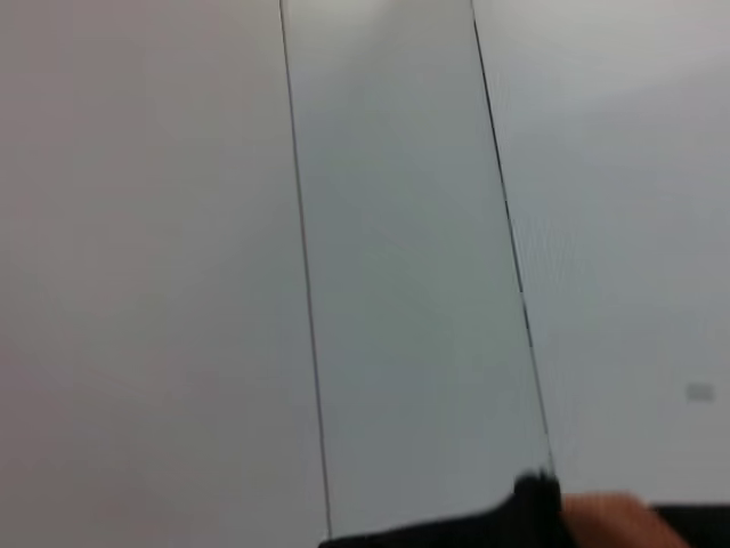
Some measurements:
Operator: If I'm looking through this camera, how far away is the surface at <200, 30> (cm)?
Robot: Somewhere near 64.1 cm.
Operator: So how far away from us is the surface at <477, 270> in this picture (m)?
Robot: I'd estimate 0.890 m.
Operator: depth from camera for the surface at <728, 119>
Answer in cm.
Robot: It's 86.9 cm away.
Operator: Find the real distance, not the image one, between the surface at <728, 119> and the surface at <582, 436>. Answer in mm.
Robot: About 440 mm.
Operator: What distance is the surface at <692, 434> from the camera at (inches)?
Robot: The depth is 33.8 in.
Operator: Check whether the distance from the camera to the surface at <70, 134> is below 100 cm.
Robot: Yep
